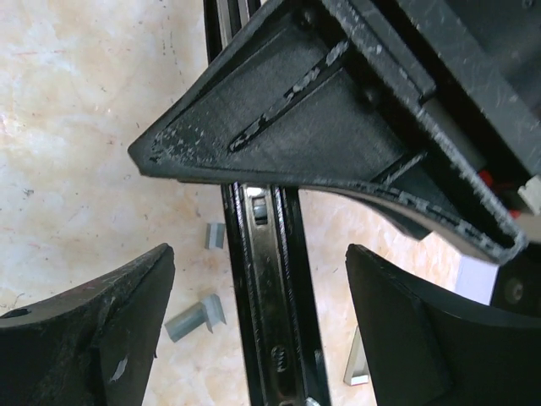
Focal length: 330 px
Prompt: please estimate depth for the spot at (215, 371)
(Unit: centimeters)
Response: Approximately 26.6 cm

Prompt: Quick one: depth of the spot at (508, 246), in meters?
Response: Approximately 0.091 m

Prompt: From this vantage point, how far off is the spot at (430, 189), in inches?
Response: Approximately 4.0 in

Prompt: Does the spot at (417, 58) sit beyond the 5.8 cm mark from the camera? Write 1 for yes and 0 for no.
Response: 1

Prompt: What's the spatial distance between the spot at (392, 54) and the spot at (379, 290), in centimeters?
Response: Approximately 7.1 cm

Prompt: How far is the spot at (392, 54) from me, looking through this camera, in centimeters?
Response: Approximately 8.9 cm

